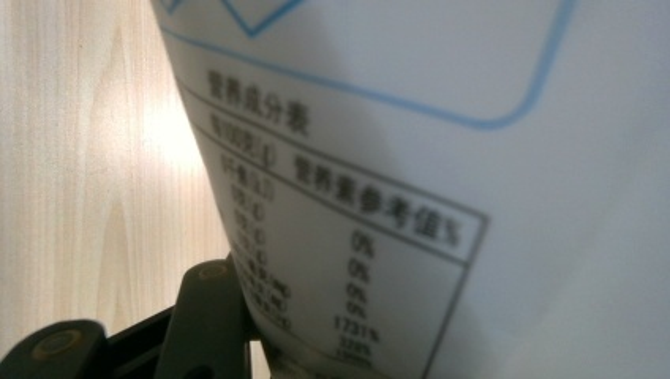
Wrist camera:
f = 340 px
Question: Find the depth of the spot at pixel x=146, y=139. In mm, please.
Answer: Around 191 mm.

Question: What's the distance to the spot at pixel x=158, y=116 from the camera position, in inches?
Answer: Around 8 in.

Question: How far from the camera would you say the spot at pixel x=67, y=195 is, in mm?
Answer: Around 142 mm.

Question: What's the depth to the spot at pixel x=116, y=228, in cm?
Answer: Around 17 cm.

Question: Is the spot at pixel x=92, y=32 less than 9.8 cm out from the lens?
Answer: Nope.

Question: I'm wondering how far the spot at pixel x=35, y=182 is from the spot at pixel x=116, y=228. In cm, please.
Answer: Around 5 cm.

